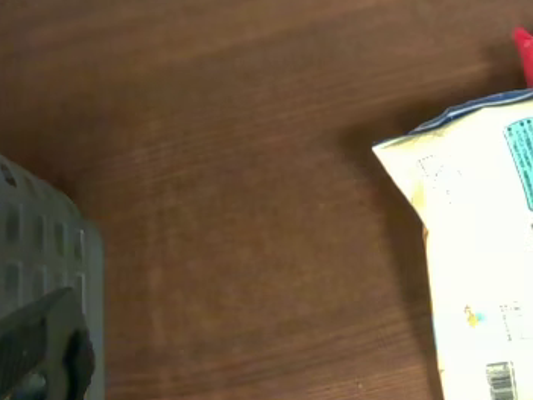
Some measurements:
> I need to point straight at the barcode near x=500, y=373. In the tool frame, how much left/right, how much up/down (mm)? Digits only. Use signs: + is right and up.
(106, -192)
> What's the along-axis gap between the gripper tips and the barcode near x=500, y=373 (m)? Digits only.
0.139
